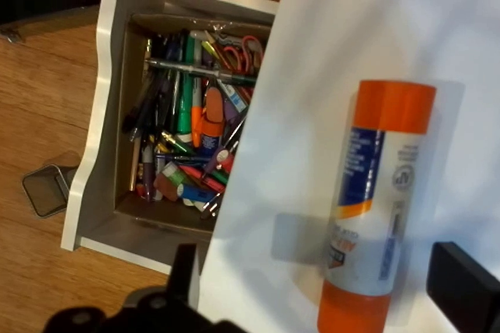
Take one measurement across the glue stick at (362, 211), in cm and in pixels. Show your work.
Physical span ≈ 2.7 cm
Edges: (336, 206), (404, 221)
Span in the image = √((404 - 336)² + (221 - 206)²) = 70 px
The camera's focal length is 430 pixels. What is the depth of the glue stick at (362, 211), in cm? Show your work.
Distance = focal length · physical span / span in the image = 430 · 2.7 / 70 = 16.6 cm
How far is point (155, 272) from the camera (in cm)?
104.8
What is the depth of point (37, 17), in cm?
82.6
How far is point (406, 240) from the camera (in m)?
0.195
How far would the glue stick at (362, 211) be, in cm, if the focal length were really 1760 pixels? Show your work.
Distance = focal length · physical span / span in the image = 1760 · 2.7 / 70 = 67.9 cm
